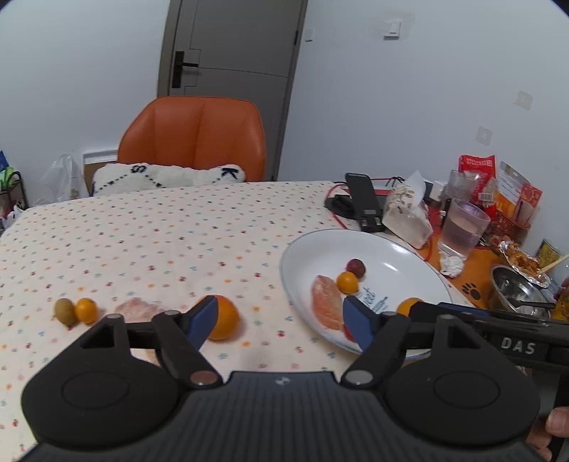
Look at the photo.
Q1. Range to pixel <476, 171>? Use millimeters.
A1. 530 millimeters

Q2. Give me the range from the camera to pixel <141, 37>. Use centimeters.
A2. 103 centimeters

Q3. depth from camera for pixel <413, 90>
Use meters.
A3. 0.83 meters

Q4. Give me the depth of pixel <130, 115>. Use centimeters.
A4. 127 centimeters

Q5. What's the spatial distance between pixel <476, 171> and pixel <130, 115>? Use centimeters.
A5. 169 centimeters

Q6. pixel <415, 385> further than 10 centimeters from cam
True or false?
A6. false

